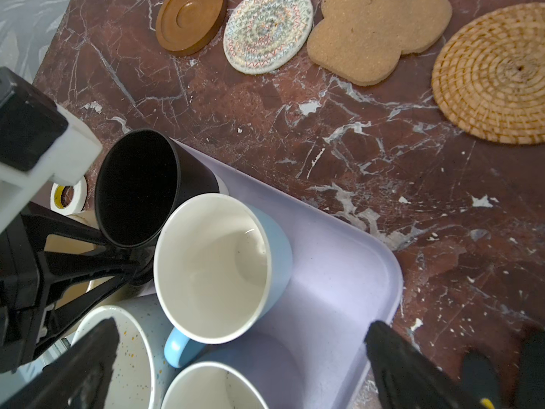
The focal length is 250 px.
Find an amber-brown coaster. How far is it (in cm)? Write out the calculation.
Pixel: (518, 80)
Opposite edges: (517, 5), (517, 143)
Size in pixels = 143 - 5 = 138 px
Real size ~ 10.6 cm
Depth = focal length * real size / size in pixels = 250 * 10.6 / 138 = 19.2 cm
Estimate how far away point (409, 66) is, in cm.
22.7
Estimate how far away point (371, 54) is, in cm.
23.6
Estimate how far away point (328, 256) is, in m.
0.222
